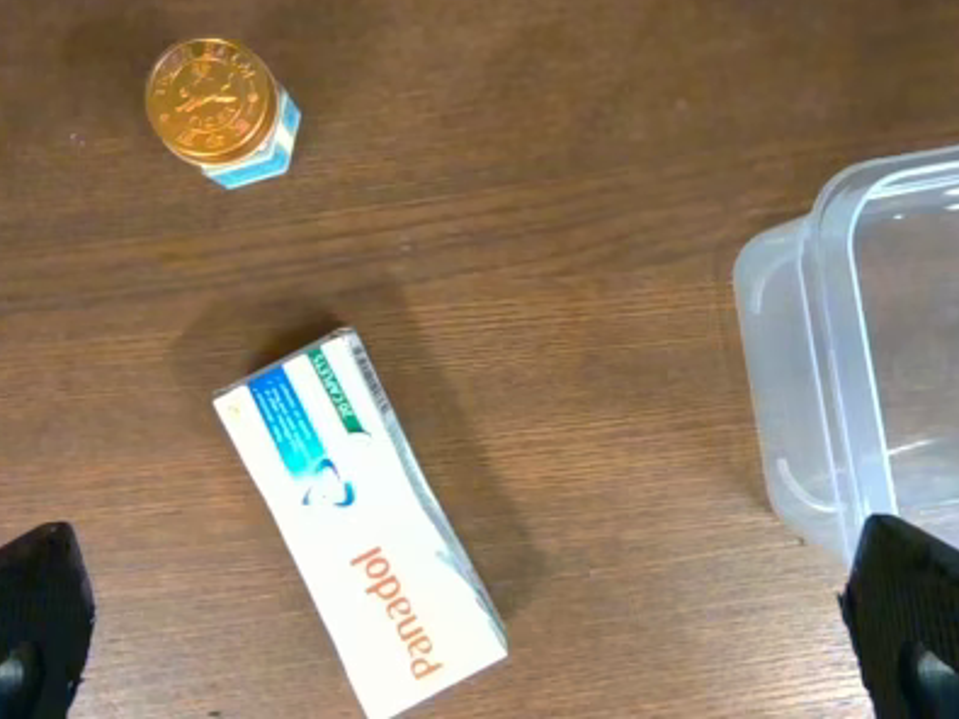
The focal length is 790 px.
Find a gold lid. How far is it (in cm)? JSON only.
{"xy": [212, 95], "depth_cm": 24.3}
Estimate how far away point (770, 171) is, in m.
0.298
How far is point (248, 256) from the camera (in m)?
0.291
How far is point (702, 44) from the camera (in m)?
0.301
